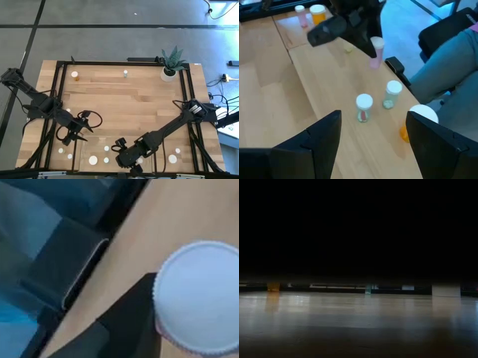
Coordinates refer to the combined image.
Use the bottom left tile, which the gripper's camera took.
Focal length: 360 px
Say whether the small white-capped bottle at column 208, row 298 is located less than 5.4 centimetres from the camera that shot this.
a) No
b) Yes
a) No
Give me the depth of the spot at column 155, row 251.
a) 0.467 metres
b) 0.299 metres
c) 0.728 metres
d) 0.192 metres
d) 0.192 metres
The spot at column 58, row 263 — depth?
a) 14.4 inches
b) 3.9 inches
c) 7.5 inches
c) 7.5 inches
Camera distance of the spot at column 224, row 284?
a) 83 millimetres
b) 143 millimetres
a) 83 millimetres
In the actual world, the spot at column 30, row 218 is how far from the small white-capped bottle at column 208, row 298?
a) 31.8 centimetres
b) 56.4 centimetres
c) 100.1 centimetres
c) 100.1 centimetres
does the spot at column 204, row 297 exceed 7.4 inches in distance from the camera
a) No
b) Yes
a) No
